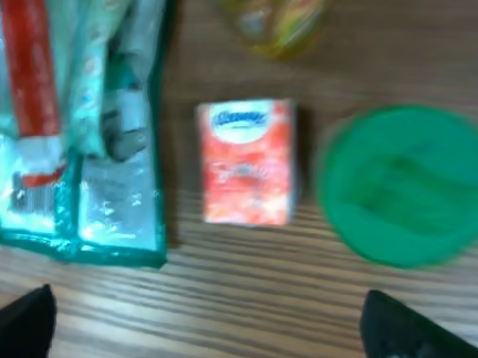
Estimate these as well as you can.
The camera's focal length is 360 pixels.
How far forward of the tool tip is the green lid, along the tool axis?
(A) 115 mm
(B) 55 mm
(C) 26 mm

B

Please give the horizontal and the vertical move that line up the jaws with the green lid.
(A) right: 78 mm; up: 13 mm
(B) left: 78 mm; up: 13 mm

A

